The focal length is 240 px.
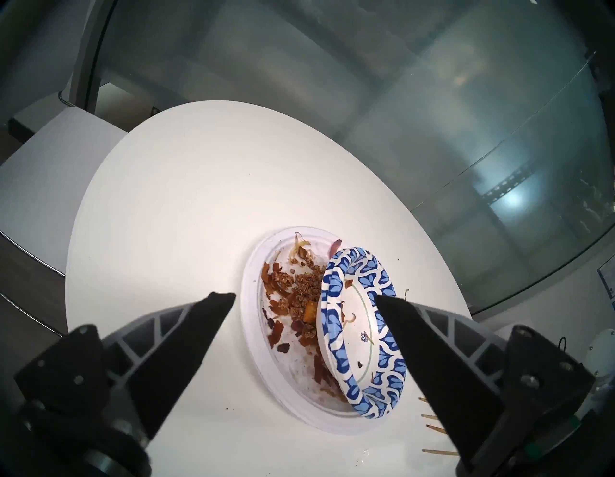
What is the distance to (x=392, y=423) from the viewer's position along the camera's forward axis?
0.263 m

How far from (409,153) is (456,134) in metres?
0.180

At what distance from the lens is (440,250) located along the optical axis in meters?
1.233

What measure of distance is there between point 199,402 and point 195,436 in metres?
0.026

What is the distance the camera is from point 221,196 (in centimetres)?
30.2

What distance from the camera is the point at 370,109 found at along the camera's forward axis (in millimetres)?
773

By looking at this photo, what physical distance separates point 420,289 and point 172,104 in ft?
3.309

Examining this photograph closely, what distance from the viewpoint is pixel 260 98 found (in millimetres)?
768

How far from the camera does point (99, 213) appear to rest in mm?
191

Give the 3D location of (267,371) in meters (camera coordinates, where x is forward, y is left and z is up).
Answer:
(0.193, 0.033, -0.116)

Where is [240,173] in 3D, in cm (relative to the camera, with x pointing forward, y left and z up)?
(35.4, 10.1, 9.8)

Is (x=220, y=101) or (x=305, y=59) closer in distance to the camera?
(x=220, y=101)

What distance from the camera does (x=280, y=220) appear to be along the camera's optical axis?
0.350 meters

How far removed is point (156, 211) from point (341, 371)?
0.236 m

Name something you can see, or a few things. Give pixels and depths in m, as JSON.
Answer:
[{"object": "white plates", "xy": [256, 299], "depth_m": 0.228}]

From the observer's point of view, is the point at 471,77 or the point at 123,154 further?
the point at 471,77

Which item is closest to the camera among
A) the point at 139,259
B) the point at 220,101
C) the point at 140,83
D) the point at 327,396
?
the point at 139,259

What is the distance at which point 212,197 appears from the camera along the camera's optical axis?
0.957 ft
